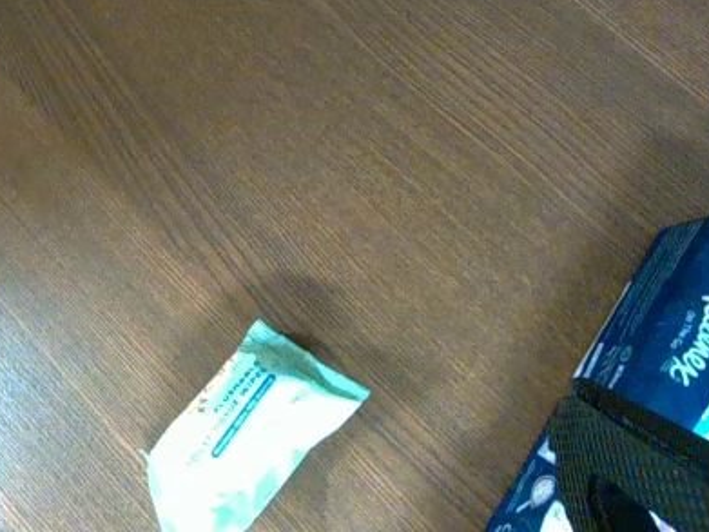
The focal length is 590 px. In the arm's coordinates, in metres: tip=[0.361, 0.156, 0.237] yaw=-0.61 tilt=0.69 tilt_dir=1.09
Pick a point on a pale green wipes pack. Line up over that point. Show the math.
Pale green wipes pack: pixel (276, 402)
Where the gripper would land: (310, 367)
Error right in the image: about -0.017 m
Error up in the image: about -0.016 m
Image right, in the arm's axes = (cos(yaw), sin(yaw)) = (cos(-0.61), sin(-0.61)) = (0.820, -0.573)
Image up, in the arm's axes = (-sin(yaw), cos(yaw)) = (0.573, 0.820)
Move = error right * image right + error up * image up = -0.017 * (0.820, -0.573) + (-0.016) * (0.573, 0.820) = (-0.023, -0.003) m
New position = tip + move = (0.361, 0.156) + (-0.023, -0.003) = (0.338, 0.153) m
Distance to move = sqrt((-0.023)^2 + (-0.003)^2) = 0.023 m
Lined up before moving (within 0.02 m)? 0.023 >= 0.02, so no
